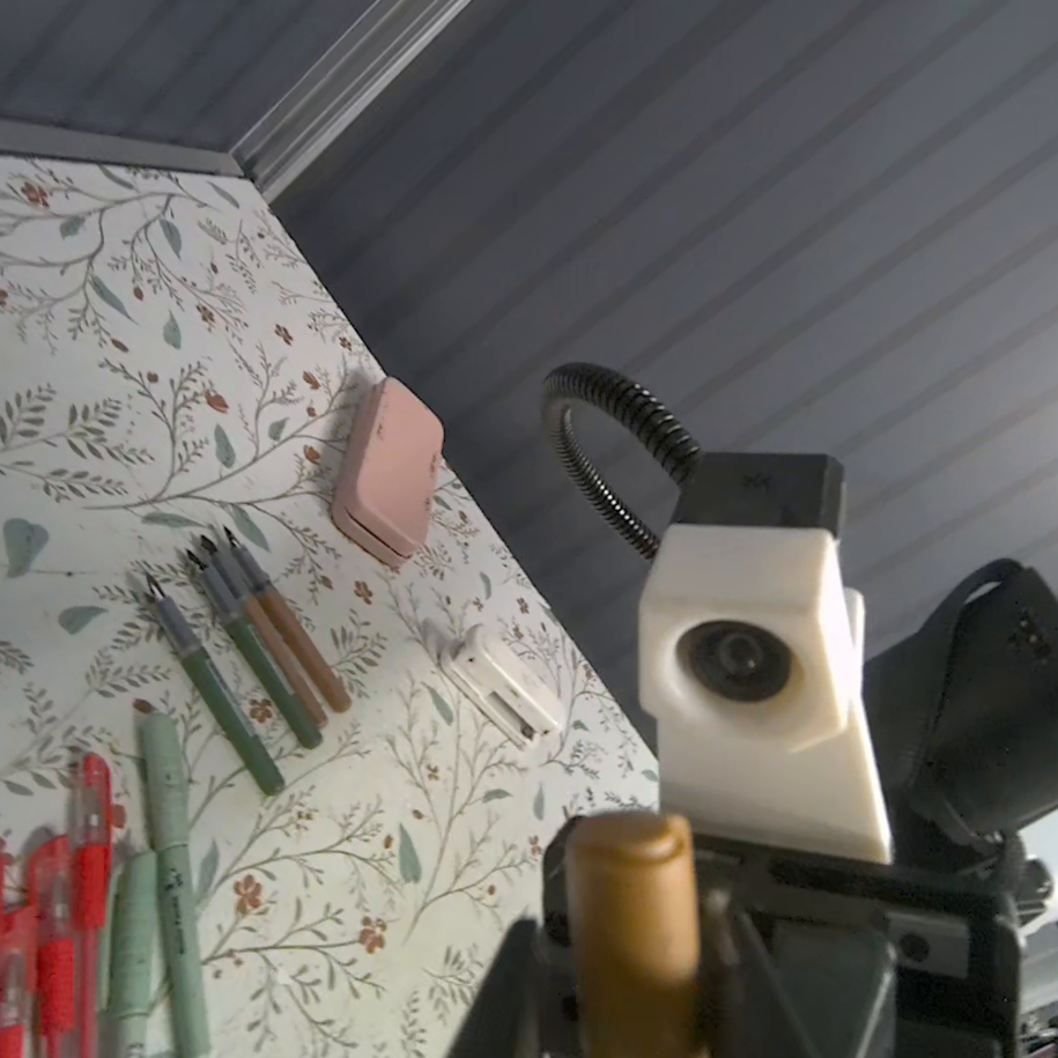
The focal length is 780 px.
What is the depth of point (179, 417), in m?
0.472
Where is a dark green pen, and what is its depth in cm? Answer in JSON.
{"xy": [194, 659], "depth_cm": 39.1}
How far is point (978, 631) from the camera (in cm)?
20.6
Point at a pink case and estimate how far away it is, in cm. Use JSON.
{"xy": [386, 480], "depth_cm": 57.0}
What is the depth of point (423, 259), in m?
0.737
